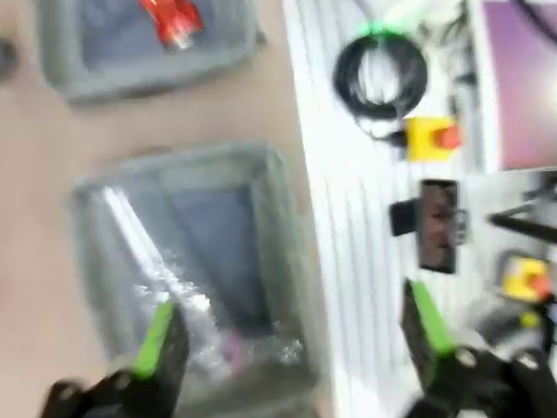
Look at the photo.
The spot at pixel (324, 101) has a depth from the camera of 596mm.
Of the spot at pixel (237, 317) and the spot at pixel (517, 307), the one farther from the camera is the spot at pixel (517, 307).
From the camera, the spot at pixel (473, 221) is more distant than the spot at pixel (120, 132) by 261mm.
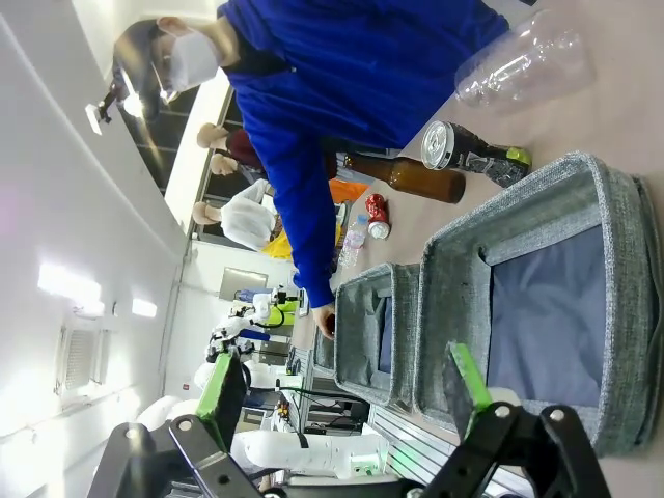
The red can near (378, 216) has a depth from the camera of 907mm.
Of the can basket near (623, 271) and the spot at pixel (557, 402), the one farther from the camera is the spot at pixel (557, 402).
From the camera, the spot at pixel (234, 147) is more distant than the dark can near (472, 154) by 1672mm.
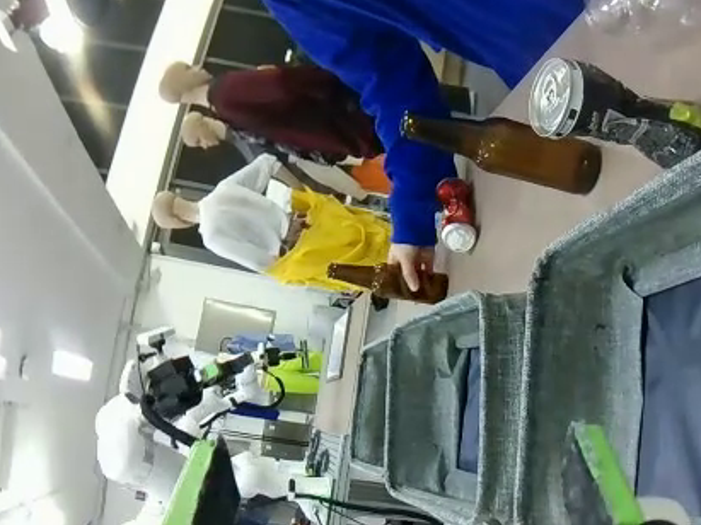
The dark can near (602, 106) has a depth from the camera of 373mm.
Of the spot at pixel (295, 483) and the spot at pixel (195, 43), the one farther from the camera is the spot at pixel (195, 43).
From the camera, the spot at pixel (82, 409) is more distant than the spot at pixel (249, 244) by 1799mm.
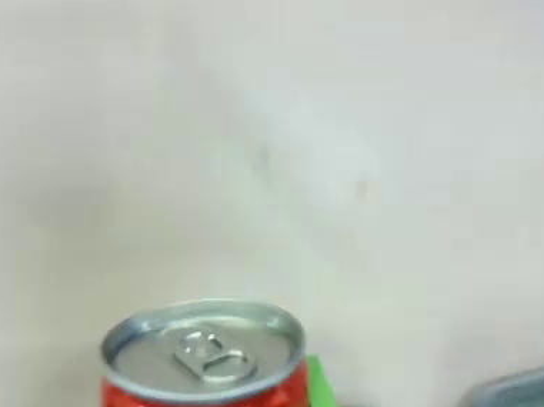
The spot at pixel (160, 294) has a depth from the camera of 275mm.
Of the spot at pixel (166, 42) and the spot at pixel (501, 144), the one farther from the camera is the spot at pixel (501, 144).
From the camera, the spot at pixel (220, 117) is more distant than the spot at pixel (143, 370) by 142mm.
